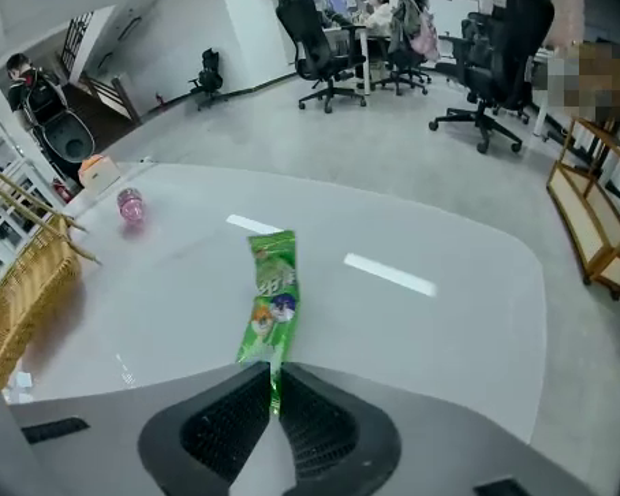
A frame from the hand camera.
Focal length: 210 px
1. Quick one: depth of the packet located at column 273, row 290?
It's roughly 5.1 in from the lens.
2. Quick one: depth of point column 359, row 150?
It's roughly 45.9 in from the lens.
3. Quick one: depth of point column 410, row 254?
It's roughly 5.9 in from the lens.
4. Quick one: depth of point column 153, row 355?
It's roughly 4.5 in from the lens.
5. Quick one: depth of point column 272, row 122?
It's roughly 69.5 in from the lens.
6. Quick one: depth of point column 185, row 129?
It's roughly 95.4 in from the lens.
